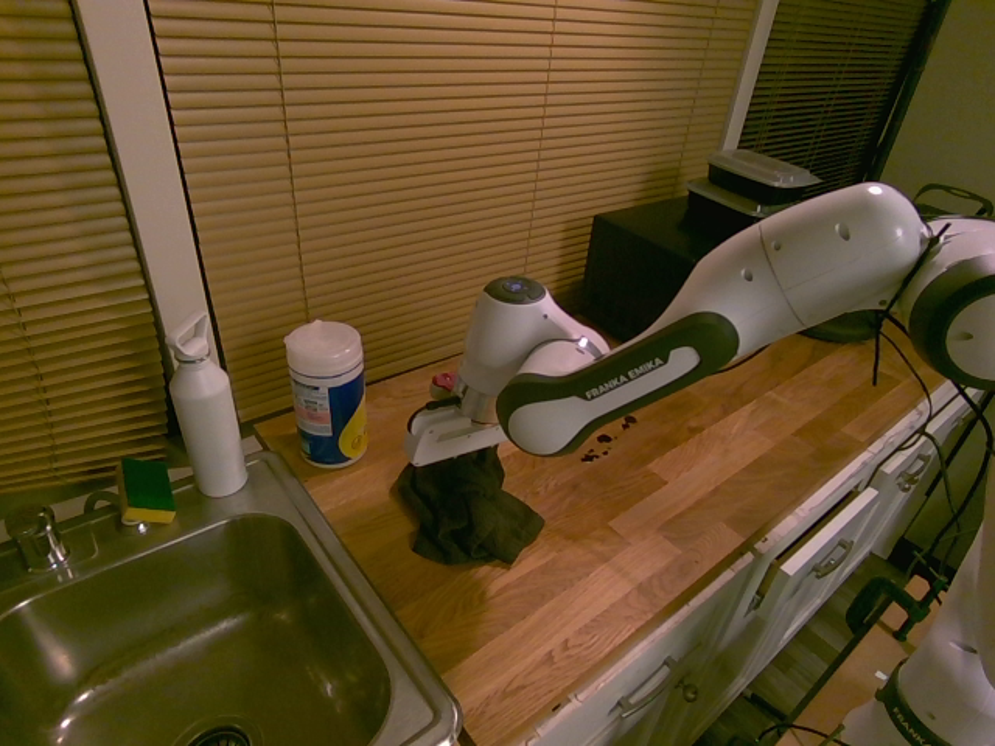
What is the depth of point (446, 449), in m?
0.810
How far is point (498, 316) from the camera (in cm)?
68.9
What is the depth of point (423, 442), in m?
0.775
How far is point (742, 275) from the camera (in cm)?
55.6
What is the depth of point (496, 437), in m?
0.851
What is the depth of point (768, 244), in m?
0.547
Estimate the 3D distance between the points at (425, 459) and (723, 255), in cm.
43.7
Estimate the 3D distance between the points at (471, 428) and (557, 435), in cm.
20.2
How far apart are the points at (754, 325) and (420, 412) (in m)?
0.395
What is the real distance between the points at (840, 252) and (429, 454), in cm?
51.1
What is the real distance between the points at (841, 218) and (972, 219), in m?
0.120
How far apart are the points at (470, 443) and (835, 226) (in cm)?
49.7
